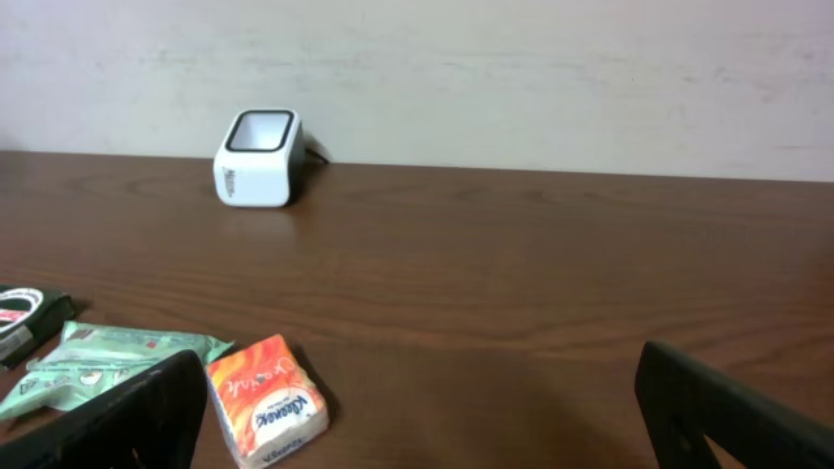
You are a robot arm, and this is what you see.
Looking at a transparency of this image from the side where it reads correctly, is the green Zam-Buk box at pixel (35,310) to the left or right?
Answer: left
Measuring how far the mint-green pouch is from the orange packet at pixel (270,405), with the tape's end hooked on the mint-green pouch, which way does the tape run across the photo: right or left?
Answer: right
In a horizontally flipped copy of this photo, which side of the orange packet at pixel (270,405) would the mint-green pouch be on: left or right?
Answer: right
